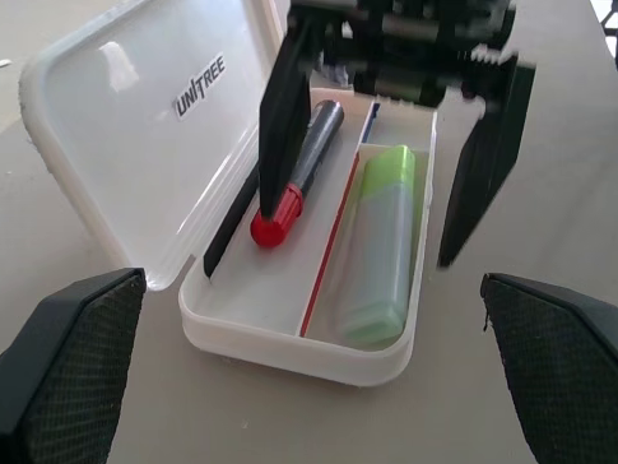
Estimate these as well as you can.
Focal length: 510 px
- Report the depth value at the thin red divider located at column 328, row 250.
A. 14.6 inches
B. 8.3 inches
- B.
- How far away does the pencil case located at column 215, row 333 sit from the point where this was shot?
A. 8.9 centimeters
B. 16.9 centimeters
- B.
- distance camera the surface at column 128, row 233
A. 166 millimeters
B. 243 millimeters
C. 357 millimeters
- A.
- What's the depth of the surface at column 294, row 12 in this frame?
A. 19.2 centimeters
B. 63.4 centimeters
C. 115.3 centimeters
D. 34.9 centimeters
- A.
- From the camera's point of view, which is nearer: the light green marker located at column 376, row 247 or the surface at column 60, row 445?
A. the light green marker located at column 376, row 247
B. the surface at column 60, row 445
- B.
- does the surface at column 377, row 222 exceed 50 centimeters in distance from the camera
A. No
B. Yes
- A.
